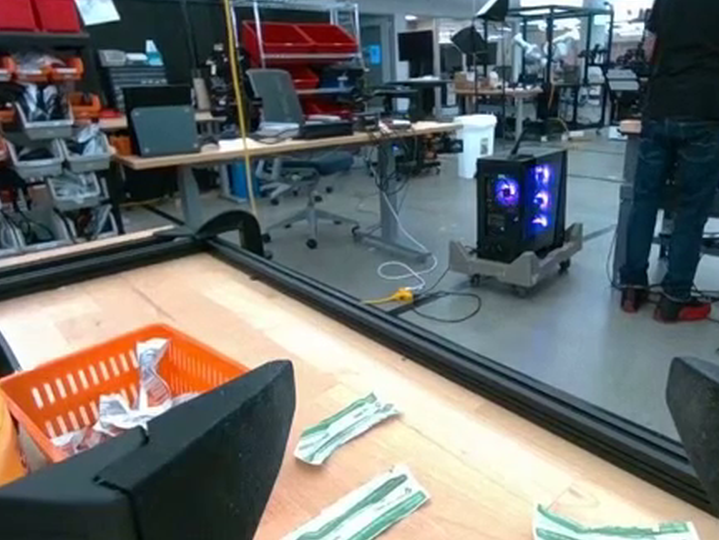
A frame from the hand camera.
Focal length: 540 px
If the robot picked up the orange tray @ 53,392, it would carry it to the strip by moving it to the right in the frame.
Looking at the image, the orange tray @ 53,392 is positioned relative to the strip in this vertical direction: up.
